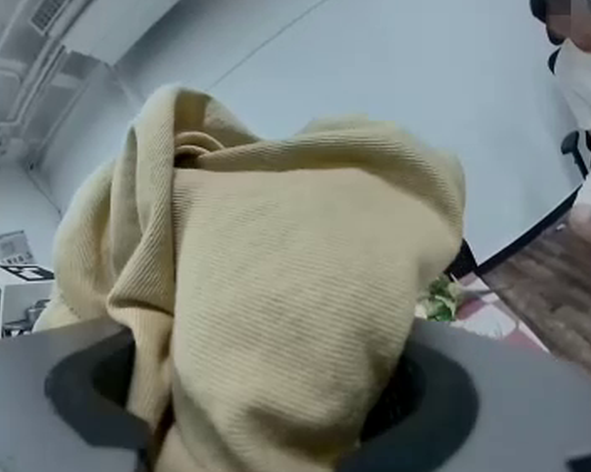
1. please estimate depth for point (390, 86)
Tell me briefly.
Relative to the camera, point (390, 86) sits at a depth of 1.39 m.
2. Out of point (62, 178) and point (188, 67), which is closer in? Tell me briefly.
Between point (62, 178) and point (188, 67), the lens is nearest to point (188, 67).
3. How far is point (41, 248) from where the picture was taken? Tell me briefly.
The camera is separated from point (41, 248) by 1.89 m.
4. What's the distance to point (397, 14) from the camera position? Tell me briefly.
The z-distance from the camera to point (397, 14) is 1.23 m.
